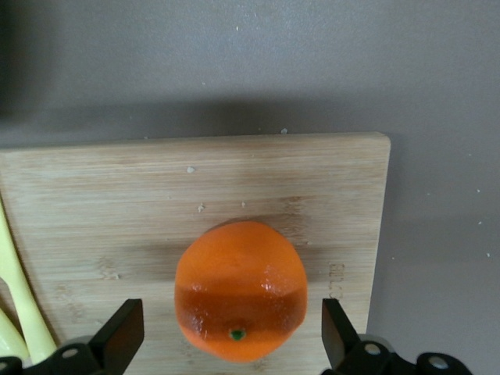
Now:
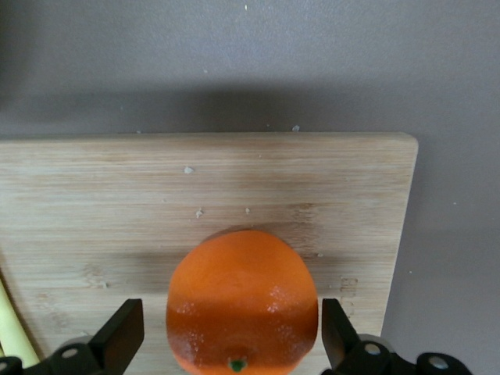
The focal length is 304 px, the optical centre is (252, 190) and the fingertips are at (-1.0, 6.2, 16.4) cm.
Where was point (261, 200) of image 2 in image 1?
[255, 194]
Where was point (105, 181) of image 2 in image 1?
[118, 182]
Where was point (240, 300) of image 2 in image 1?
[239, 280]
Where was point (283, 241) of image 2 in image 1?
[277, 231]
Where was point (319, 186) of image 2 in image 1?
[305, 181]
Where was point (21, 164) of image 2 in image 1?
[44, 168]
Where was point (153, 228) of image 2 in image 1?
[160, 223]
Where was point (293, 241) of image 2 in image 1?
[285, 230]
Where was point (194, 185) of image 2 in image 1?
[195, 183]
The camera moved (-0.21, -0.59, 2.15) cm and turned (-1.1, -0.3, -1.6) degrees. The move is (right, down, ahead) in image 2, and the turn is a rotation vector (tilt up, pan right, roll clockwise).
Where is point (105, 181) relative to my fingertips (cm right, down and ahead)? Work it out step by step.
In image 1: (118, 182)
Lens distortion: small
Without the rotation = (118, 182) rotated by (1.1, 0.3, 1.6) degrees = (120, 172)
Disparity in x = 120 − 105 = 15 px
Pixels from centre = 120 − 252 = -132 px
Depth = (focal length × move right − pixels from centre × move ahead) ÷ disparity = (304 × (-0.21) − (-132) × 2.15) ÷ 15 = (-63.84 − (-283.8)) ÷ 15 = 219.96 ÷ 15 = 14.7 cm
Right of the camera = (x − centre x) × depth ÷ focal length = (105 − 252) × 14.7 ÷ 304 = -7.1 cm
Down from the camera = (y − centre y) × depth ÷ focal length = (181 − 190) × 14.7 ÷ 304 = -0.4 cm
From the fingertips = (right, down, depth) − fingertips = (-7.1, -0.4, 14.7) − (-1.0, 6.2, 16.4) = (-6.1, -6.6, -1.7) cm
Between the fingers? no
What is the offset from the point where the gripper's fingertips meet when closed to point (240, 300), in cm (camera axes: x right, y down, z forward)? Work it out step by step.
In image 1: (239, 280)
Lens distortion: small
Without the rotation = (239, 280) rotated by (1.1, 0.3, 1.6) degrees = (238, 273)
Disparity in y = 273 − 300 = -27 px
Pixels from centre = 273 − 190 = 83 px
Depth = (focal length × move down − pixels from centre × move ahead) ÷ disparity = (304 × (-0.59) − 83 × 2.15) ÷ (-27) = (-179.36 − 178.45) ÷ (-27) = -357.81 ÷ (-27) = 13.3 cm
Right of the camera = (x − centre x) × depth ÷ focal length = (240 − 252) × 13.3 ÷ 304 = -0.5 cm
Down from the camera = (y − centre y) × depth ÷ focal length = (300 − 190) × 13.3 ÷ 304 = 4.8 cm
From the fingertips = (right, down, depth) − fingertips = (-0.5, 4.8, 13.3) − (-1.0, 6.2, 16.4) = (0.5, -1.4, -3.1) cm
Between the fingers? maybe
